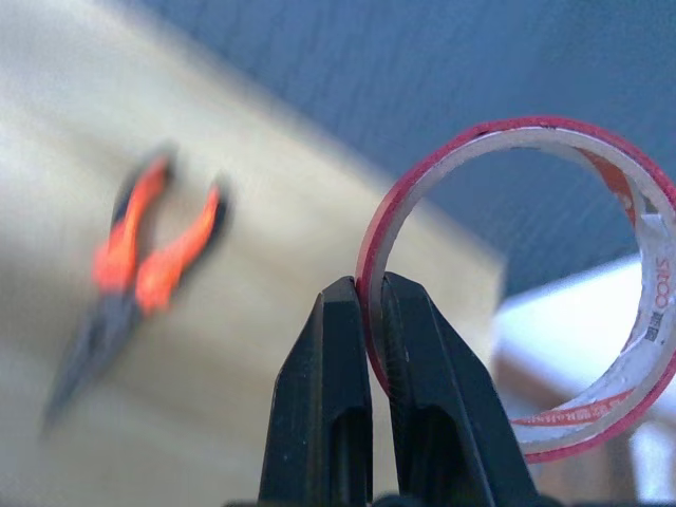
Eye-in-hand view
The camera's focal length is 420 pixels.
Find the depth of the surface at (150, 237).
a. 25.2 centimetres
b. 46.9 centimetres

a

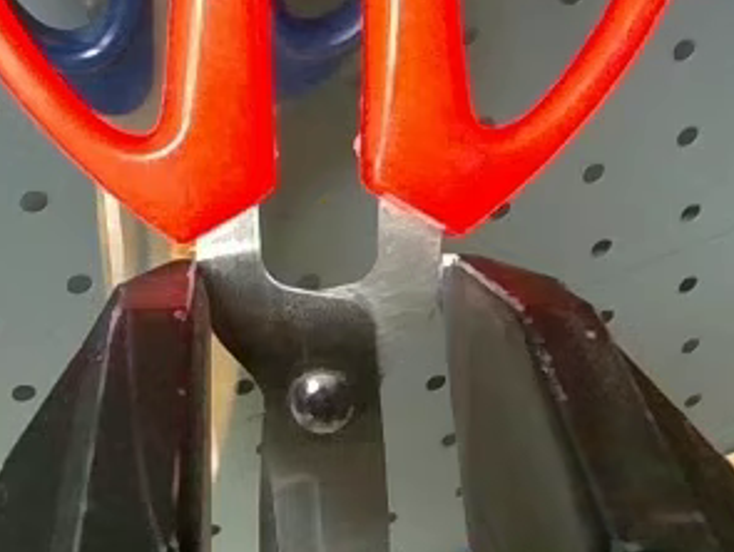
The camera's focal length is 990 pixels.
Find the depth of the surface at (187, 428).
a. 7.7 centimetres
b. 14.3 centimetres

a

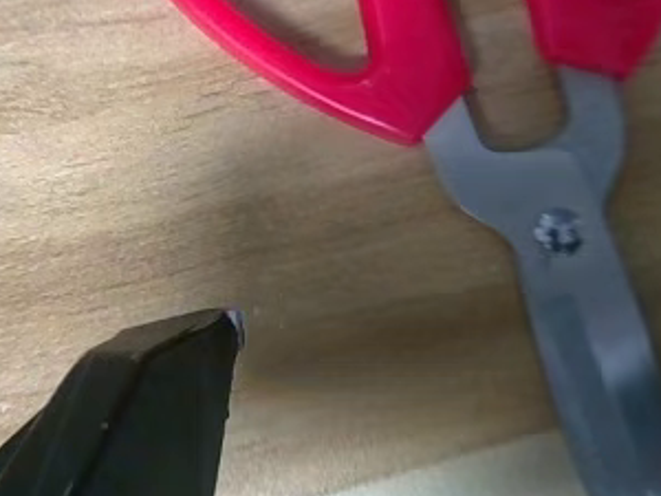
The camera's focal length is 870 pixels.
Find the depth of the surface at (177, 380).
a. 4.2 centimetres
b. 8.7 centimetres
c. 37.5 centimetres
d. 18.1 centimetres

b

